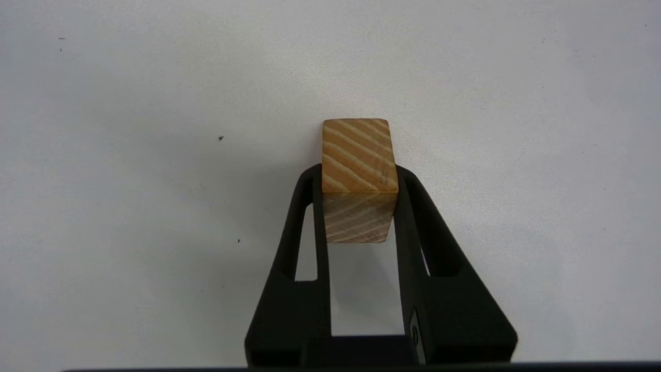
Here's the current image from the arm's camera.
How long is the triangular building block at its longest point in centimetres?

roughly 4.8cm

teleop here, will the triangular building block fit between the pads at 1.3cm open? (yes/no)

no

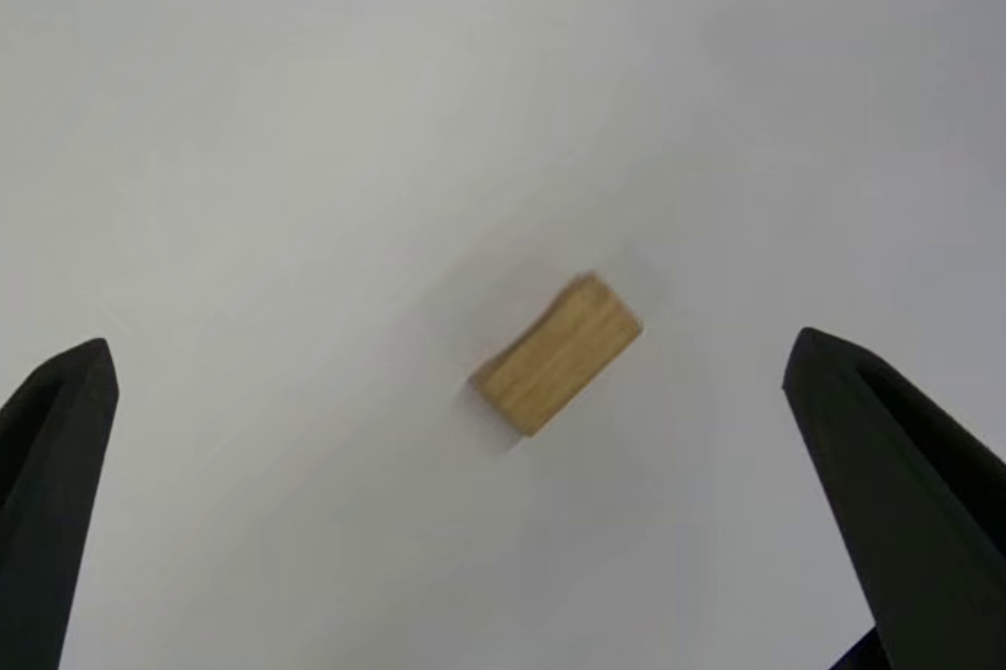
How long is the arched block at its longest point in centimetres?

roughly 6.2cm

teleop here, will the arched block fit between the pads at 2cm open? (yes/no)

no

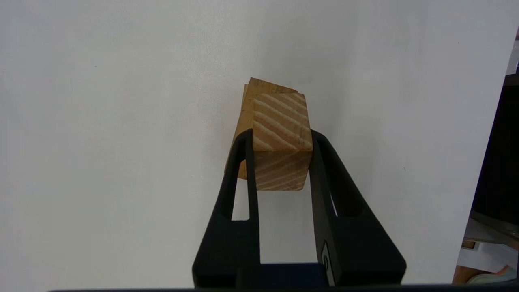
How long is the triangular block at its longest point in centimetres?

roughly 4.8cm

teleop here, will the triangular block fit between the pads at 1cm open? (yes/no)

no

